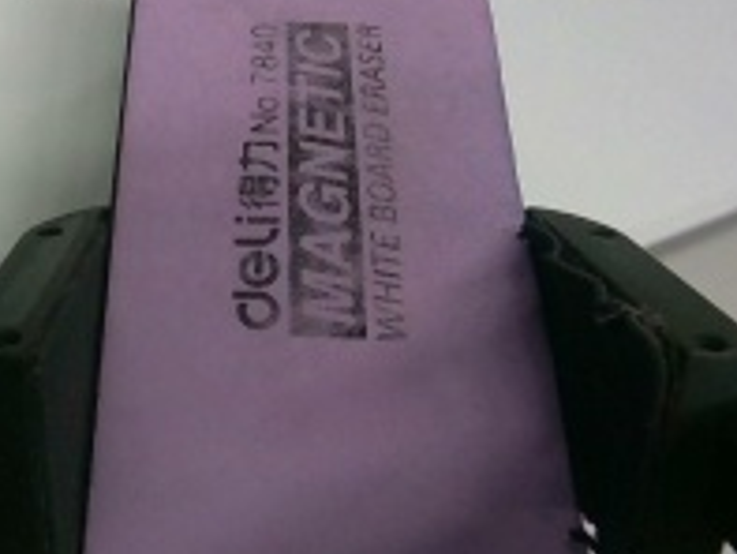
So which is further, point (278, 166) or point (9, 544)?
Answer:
Point (278, 166).
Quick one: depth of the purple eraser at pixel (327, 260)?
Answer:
About 91 mm.
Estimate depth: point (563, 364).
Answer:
About 91 mm.
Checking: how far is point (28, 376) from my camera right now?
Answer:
About 65 mm.
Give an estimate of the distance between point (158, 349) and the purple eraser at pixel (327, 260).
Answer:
About 21 mm.
